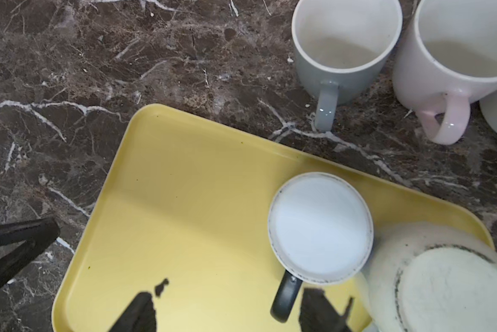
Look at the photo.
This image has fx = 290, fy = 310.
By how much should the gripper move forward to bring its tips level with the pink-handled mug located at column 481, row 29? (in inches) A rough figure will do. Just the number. 7
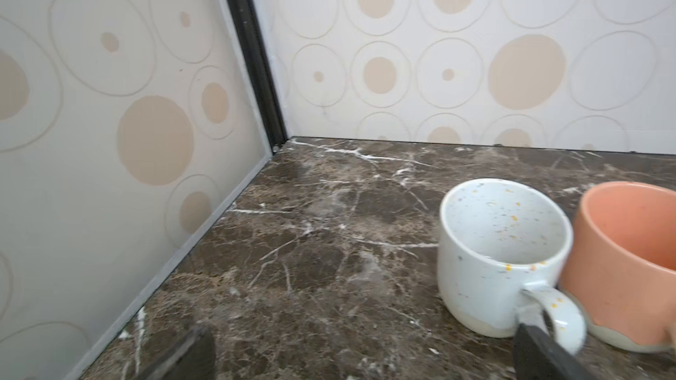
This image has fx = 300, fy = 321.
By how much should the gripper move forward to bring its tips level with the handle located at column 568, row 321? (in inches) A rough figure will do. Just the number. 2
